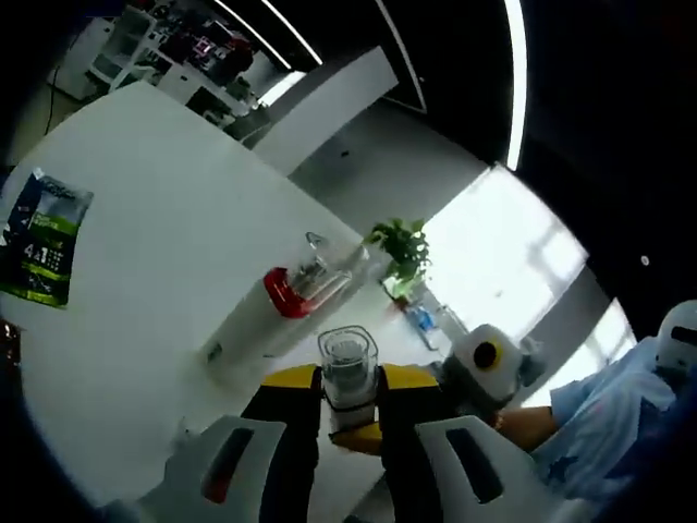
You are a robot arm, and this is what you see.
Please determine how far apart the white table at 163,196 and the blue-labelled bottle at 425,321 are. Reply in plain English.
From the white table at 163,196 to the blue-labelled bottle at 425,321 it is 115.6 cm.
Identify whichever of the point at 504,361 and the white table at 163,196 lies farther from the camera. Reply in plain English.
Given the point at 504,361 and the white table at 163,196, the farther one from the lens is the white table at 163,196.
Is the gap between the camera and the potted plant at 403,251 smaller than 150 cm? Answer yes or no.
yes
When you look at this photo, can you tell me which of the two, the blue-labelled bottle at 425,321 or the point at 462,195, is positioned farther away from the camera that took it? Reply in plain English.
Of the blue-labelled bottle at 425,321 and the point at 462,195, the more distant from the viewpoint is the point at 462,195.
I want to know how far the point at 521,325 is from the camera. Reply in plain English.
The point at 521,325 appears at a camera distance of 193.8 cm.
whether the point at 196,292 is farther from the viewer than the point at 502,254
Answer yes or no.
no
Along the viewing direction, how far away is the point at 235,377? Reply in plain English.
By my estimate, the point at 235,377 is 17.8 cm from the camera.
